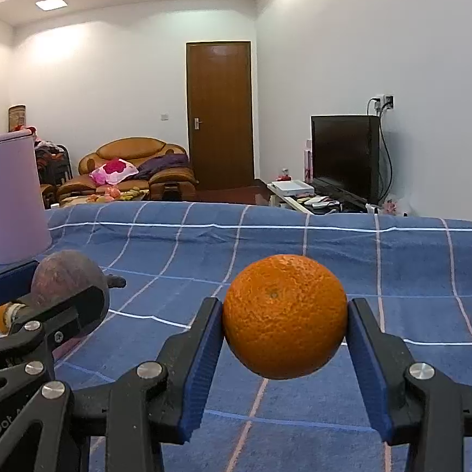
- Width of the orange near <285, 305> please. I need it in cm.
- 4.2 cm
- If I'm looking through this camera, how far away is the orange near <285, 305> (cm)?
- 10.4 cm
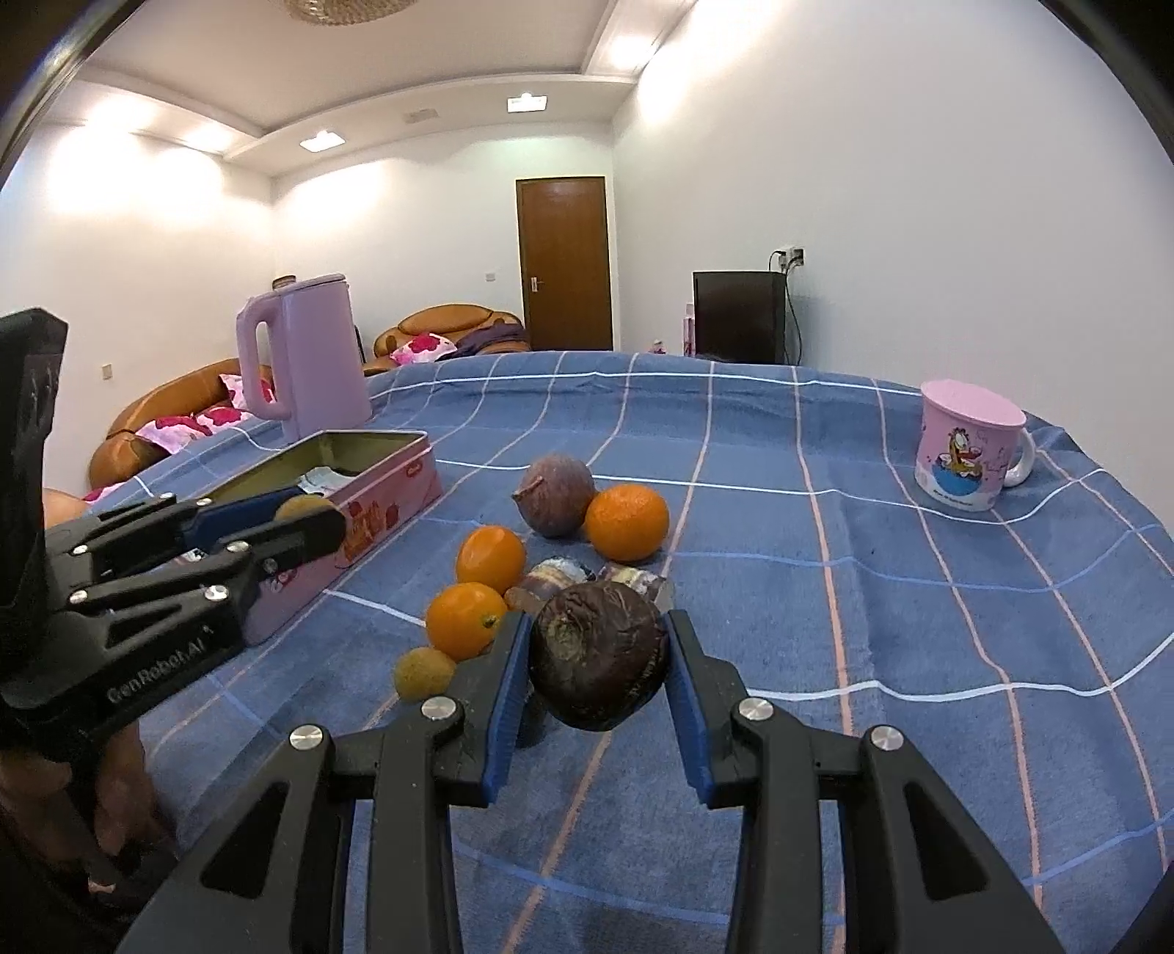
- Width of the purple-brown fruit near <556, 492> please. I need it in cm.
- 4.1 cm
- If I'm looking through this camera, how far away is the pink cartoon mug near <972, 432> (cm)?
- 24.3 cm
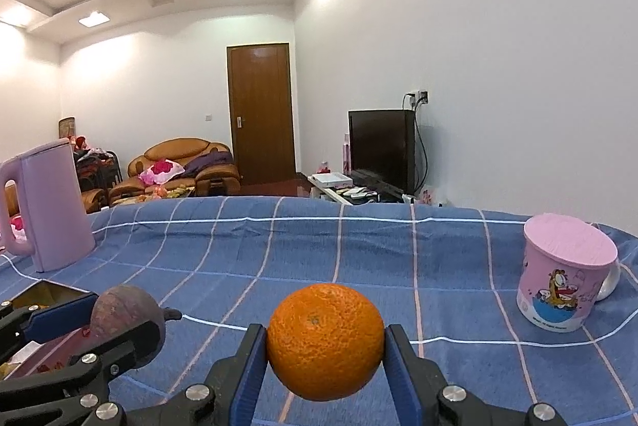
- If I'm looking through this camera, how far away is the pink cartoon cup near <571, 259> (cm)?
- 19.8 cm
